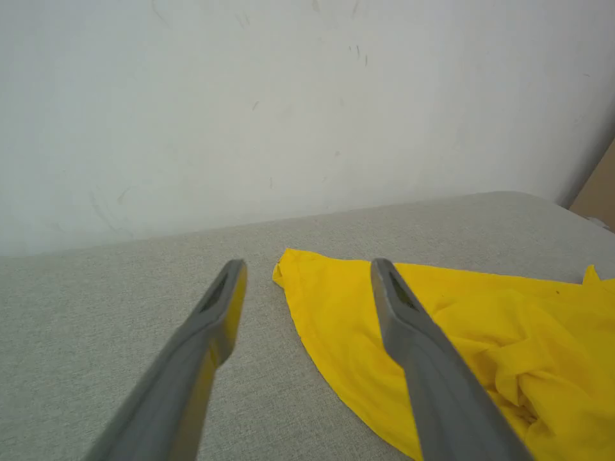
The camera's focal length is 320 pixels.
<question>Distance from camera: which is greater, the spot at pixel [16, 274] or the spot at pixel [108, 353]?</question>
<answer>the spot at pixel [16, 274]</answer>
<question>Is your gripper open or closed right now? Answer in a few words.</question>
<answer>It's open.</answer>
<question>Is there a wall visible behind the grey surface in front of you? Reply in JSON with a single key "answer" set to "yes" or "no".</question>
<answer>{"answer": "yes"}</answer>
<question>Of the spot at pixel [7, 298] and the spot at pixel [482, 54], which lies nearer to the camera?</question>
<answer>the spot at pixel [7, 298]</answer>
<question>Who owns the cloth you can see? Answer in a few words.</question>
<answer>Can't tell from the photo.</answer>
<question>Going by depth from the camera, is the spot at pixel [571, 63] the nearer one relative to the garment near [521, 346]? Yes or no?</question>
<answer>no</answer>
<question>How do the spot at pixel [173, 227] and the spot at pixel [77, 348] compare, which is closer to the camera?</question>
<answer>the spot at pixel [77, 348]</answer>
